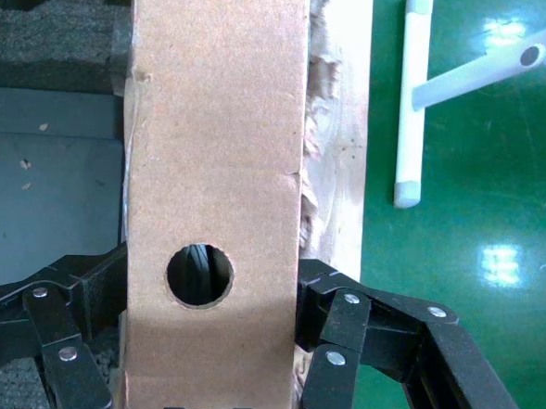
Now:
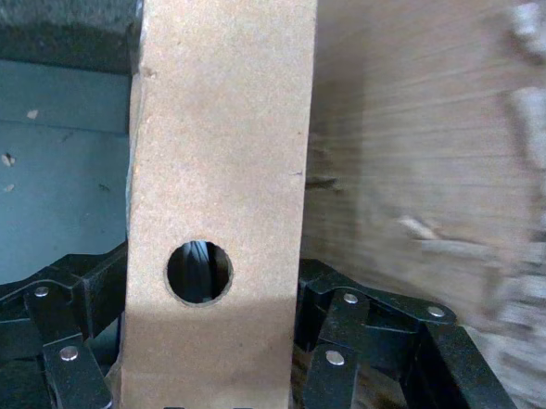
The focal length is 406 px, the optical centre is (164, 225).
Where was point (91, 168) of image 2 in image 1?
[90, 168]
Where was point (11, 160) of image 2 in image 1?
[28, 164]
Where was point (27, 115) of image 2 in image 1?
[39, 128]
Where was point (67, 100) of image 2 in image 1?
[69, 116]
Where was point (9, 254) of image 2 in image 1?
[28, 238]
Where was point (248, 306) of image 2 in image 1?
moved
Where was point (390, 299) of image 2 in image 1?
on the gripper
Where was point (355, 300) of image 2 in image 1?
on the gripper
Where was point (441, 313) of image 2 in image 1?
on the gripper
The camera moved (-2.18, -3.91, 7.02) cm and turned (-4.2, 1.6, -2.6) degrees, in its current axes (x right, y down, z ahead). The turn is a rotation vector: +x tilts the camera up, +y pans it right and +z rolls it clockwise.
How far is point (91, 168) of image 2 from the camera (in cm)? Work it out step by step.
Match in image 1: (90, 168)
Lens distortion: small
With the camera's turn undone = (90, 168) rotated by (4.2, -1.6, 2.6) degrees = (81, 133)
Shift in y = 133 - 168 = -35 px
Pixels from centre = 133 - 225 = -92 px
Depth = (focal length * move down - pixels from centre * move ahead) / shift = (406 * (-3.91) - (-92) * 7.02) / (-35) = (-1587.46 - (-645.84)) / (-35) = -941.62 / (-35) = 26.9 cm
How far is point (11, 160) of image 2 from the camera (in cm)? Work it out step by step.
Match in image 1: (28, 164)
Lens distortion: small
With the camera's turn undone = (28, 164) rotated by (4.2, -1.6, 2.6) degrees = (17, 126)
Shift in y = 126 - 160 = -34 px
Pixels from centre = 126 - 225 = -99 px
Depth = (focal length * move down - pixels from centre * move ahead) / shift = (406 * (-3.91) - (-99) * 7.02) / (-34) = (-1587.46 - (-694.98)) / (-34) = -892.48 / (-34) = 26.2 cm
